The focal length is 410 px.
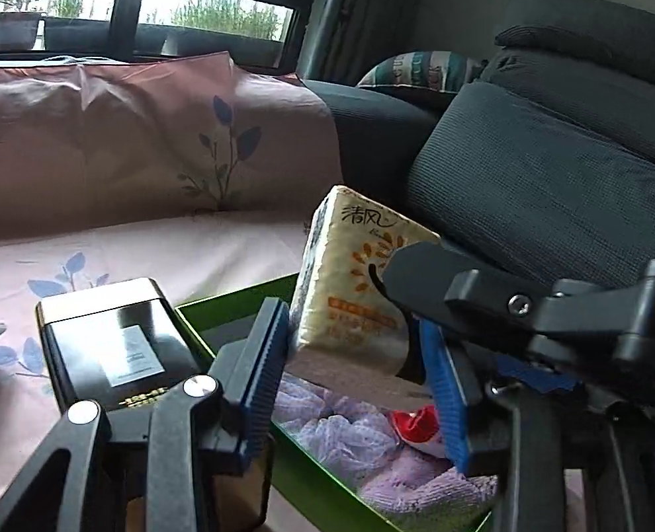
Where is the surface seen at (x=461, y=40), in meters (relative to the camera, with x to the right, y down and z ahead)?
(0.438, -0.736, 1.135)

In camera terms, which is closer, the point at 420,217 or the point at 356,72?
the point at 420,217

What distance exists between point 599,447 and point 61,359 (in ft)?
0.732

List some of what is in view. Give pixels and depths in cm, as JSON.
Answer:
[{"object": "black tin box", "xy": [116, 343], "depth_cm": 19.7}, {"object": "green box", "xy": [347, 502], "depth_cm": 20.5}, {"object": "pink floral sheet", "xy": [28, 252], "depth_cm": 40.1}]

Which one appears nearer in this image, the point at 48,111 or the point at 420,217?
the point at 48,111

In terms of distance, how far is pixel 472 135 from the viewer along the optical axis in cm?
77.2

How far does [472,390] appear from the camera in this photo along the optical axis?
7.9 cm

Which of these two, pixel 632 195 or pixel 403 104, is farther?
pixel 403 104

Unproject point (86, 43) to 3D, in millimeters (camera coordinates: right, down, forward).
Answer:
(-745, -626, 922)

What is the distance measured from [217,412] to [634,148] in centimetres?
89.1

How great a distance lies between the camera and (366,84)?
3.295ft

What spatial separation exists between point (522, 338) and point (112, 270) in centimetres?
45.1

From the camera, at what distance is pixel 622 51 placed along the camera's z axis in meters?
0.643

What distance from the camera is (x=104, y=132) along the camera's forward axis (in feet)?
1.626

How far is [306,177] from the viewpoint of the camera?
706 millimetres

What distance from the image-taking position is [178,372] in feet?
0.635

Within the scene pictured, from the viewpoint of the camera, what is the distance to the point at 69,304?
0.687ft

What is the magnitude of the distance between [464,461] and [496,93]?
0.901 meters
